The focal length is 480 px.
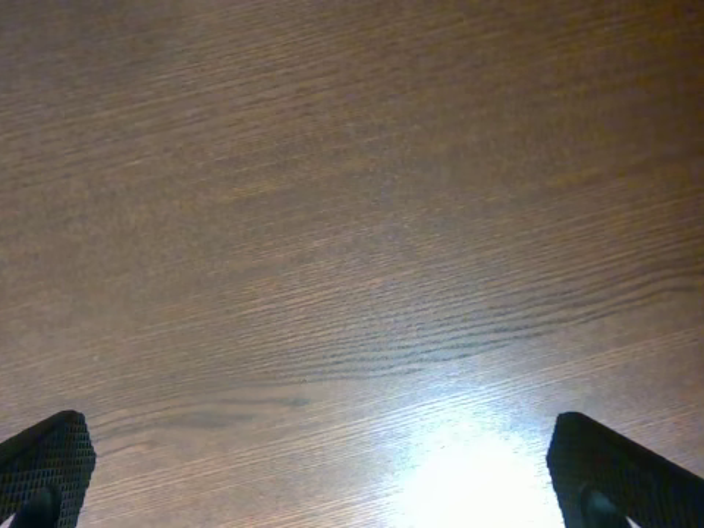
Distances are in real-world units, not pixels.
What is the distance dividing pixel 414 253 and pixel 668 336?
0.604ft

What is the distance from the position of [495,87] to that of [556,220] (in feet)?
0.305

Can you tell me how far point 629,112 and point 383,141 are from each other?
16.1 centimetres

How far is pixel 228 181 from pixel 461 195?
0.472 ft

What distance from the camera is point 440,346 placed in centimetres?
30.9

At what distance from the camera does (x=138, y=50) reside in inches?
10.49

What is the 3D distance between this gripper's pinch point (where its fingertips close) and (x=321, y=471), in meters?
0.233

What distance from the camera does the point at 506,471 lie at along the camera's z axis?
324 millimetres

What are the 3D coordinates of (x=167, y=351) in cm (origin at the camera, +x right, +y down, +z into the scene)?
(-11.3, 5.4, 28.4)

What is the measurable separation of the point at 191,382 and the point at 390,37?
24.3 cm

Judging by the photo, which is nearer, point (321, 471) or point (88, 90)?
point (88, 90)

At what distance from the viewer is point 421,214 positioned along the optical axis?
300mm

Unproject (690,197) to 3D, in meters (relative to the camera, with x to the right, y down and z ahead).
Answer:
(0.221, -0.044, 0.325)

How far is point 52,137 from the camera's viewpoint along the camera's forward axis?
0.263m

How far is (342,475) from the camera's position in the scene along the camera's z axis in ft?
1.008

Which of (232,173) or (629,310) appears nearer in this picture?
(232,173)

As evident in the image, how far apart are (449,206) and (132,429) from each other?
0.241m

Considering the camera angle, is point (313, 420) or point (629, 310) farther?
point (629, 310)

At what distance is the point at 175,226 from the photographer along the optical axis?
0.278 meters

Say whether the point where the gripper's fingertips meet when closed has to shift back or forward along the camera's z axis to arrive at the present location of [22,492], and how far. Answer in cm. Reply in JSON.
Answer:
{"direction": "back", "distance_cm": 2.4}

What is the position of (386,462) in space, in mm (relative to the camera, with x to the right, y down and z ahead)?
(22, 129, 311)

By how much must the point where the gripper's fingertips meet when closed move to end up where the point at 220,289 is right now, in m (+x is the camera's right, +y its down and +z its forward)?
(-0.073, -0.019, 0.191)

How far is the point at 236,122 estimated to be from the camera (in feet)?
0.913

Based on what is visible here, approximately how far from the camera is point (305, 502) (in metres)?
0.305

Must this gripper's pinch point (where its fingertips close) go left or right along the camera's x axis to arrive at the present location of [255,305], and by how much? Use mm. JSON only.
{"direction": "left", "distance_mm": 52}
